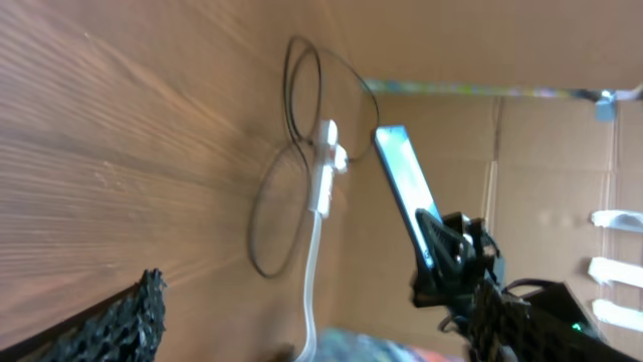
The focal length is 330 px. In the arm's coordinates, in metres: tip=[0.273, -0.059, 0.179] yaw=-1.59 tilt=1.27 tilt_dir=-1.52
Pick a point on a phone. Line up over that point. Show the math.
Phone: pixel (394, 146)
Spot straight below the gripper: left of the picture
Offset right in the picture ≈ 0.284 m
Offset up in the picture ≈ -0.033 m
Picture right, in the arm's axes = (cos(yaw), sin(yaw)) = (cos(-1.59), sin(-1.59)) = (-0.019, -1.000)
Picture up, in the arm's axes = (-sin(yaw), cos(yaw)) = (1.000, -0.019)
Move = offset right × picture right + offset up × picture up = 0.284 × (-0.019, -1.000) + (-0.033) × (1.000, -0.019) = (-0.038, -0.283) m
Goal = tip + move = (0.273, -0.059) + (-0.038, -0.283) = (0.235, -0.342) m
Length of the move = √((-0.038)² + (-0.283)²) = 0.286 m
Already lined up (within 0.02 m)? 0.286 ≥ 0.02, so no
